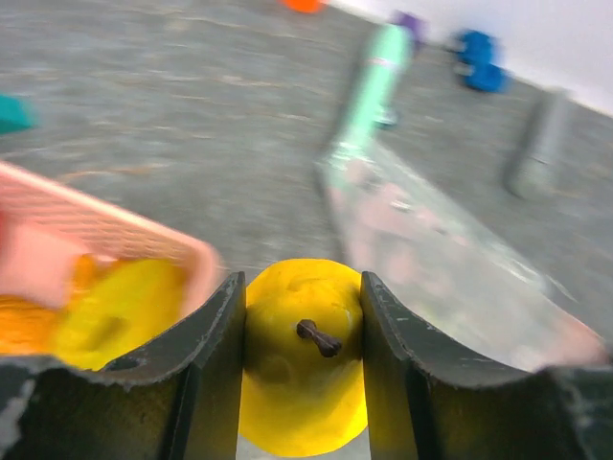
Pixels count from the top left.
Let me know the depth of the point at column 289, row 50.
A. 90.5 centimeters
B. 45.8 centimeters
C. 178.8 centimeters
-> B. 45.8 centimeters
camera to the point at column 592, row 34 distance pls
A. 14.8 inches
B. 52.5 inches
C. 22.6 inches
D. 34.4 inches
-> C. 22.6 inches
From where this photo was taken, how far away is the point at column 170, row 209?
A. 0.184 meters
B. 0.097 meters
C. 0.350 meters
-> C. 0.350 meters
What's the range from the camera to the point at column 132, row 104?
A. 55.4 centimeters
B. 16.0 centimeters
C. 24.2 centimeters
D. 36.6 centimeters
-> D. 36.6 centimeters
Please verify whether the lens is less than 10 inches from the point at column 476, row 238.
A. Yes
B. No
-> B. No
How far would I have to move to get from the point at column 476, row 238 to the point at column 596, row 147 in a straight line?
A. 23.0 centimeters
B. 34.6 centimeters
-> B. 34.6 centimeters
